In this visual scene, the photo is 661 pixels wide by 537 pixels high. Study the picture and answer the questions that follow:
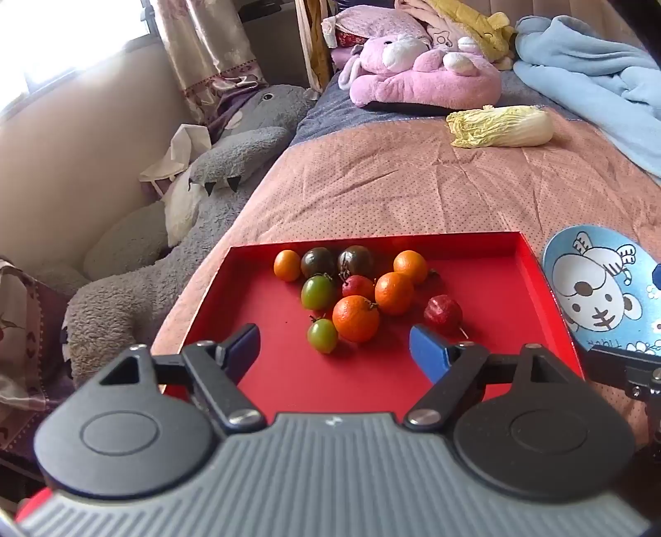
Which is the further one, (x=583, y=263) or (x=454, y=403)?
(x=583, y=263)

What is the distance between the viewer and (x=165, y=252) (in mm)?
892

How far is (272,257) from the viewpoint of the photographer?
0.350 meters

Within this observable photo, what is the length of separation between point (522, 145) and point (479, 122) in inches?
3.60

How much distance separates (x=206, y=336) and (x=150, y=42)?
149.0 centimetres

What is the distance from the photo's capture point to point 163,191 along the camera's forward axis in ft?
3.685

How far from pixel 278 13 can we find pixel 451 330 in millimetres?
1689

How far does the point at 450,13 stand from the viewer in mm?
880

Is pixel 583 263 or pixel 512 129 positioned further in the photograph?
pixel 512 129

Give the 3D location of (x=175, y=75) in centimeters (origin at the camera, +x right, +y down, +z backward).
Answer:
(-77.5, -86.7, -115.5)

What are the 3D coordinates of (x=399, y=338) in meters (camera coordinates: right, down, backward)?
(0.057, 0.074, -0.260)

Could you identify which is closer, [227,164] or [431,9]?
[227,164]

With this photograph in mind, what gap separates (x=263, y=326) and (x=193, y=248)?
0.573m

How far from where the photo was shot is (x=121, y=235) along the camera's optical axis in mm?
830

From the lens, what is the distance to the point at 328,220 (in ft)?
1.311

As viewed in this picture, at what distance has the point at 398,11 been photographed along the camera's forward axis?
3.332ft

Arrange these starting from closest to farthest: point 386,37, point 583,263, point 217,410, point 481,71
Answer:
point 217,410, point 583,263, point 481,71, point 386,37

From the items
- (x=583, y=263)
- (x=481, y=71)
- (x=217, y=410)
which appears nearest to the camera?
(x=217, y=410)

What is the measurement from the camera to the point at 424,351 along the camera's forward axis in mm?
128

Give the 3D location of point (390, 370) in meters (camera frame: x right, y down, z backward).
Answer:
(0.046, 0.097, -0.240)

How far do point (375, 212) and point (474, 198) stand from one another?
0.457ft

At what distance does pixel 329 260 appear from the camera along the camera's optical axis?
309mm

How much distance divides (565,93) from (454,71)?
352mm
